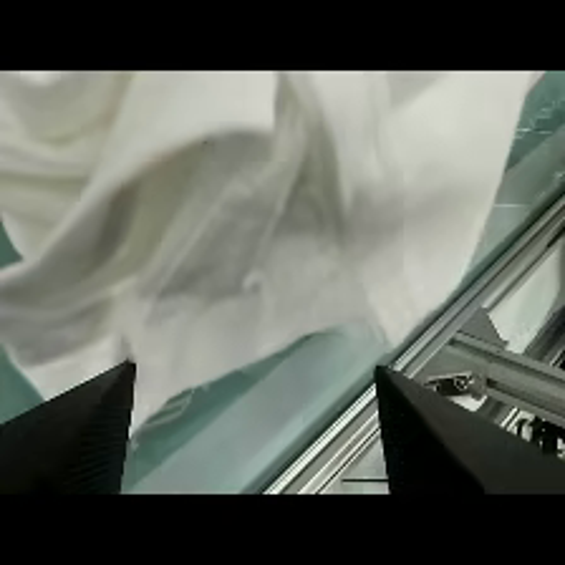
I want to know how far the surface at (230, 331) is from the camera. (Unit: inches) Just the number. 9.5
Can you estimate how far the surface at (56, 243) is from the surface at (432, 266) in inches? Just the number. 8.6
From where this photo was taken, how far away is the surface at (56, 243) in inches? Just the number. 7.2
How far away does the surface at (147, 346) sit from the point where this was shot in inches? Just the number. 8.5
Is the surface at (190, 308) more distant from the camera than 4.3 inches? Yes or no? yes
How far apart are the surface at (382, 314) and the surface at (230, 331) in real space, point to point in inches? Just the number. 4.1
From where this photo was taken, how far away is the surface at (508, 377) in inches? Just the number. 13.5
